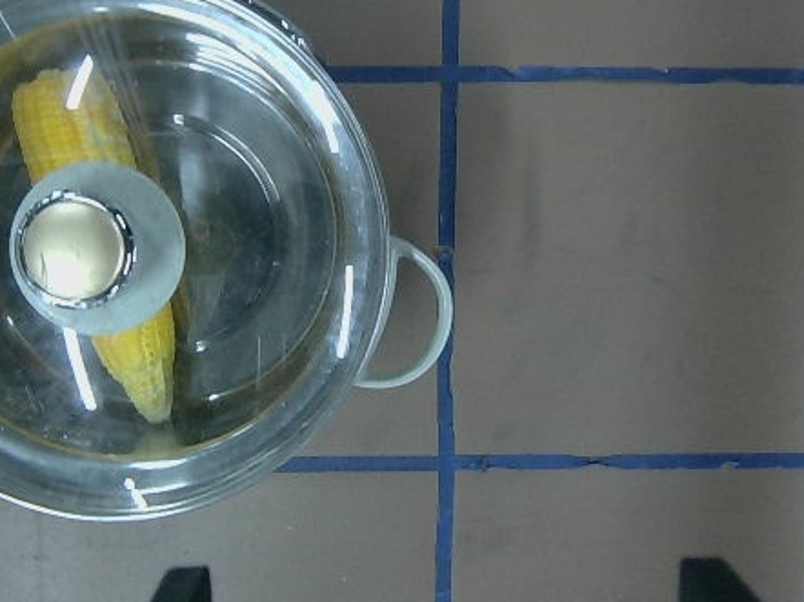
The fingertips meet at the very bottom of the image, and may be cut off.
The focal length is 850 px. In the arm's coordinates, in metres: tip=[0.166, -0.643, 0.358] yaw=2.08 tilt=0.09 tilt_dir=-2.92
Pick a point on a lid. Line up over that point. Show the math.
Lid: at (113, 226)
Spot straight below the gripper: (385, 364)
Error right in the picture ≈ -0.105 m
Error up in the picture ≈ 0.078 m
Picture right, in the arm's axes = (cos(yaw), sin(yaw)) = (cos(2.08), sin(2.08)) = (-0.487, 0.873)
Picture up, in the arm's axes = (-sin(yaw), cos(yaw)) = (-0.873, -0.487)
Move = error right * picture right + error up * picture up = -0.105 * (-0.487, 0.873) + 0.078 * (-0.873, -0.487) = (-0.017, -0.130) m
New position = tip + move = (0.166, -0.643) + (-0.017, -0.130) = (0.149, -0.773) m
Length of the move = sqrt((-0.017)^2 + (-0.130)^2) = 0.131 m
Already lined up (within 0.02 m)? 0.131 >= 0.02, so no
